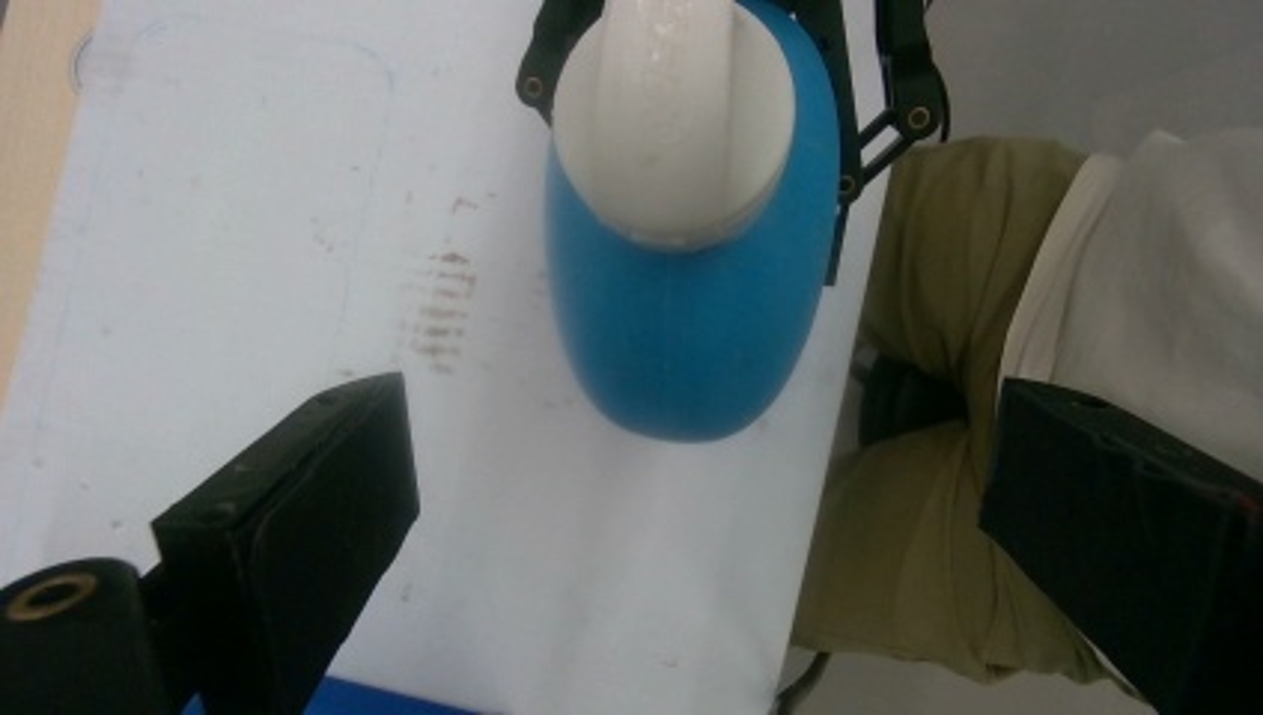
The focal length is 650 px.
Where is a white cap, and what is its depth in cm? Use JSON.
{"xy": [671, 102], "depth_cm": 8.5}
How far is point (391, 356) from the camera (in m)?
0.392
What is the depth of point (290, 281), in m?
0.398
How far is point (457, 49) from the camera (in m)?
0.395
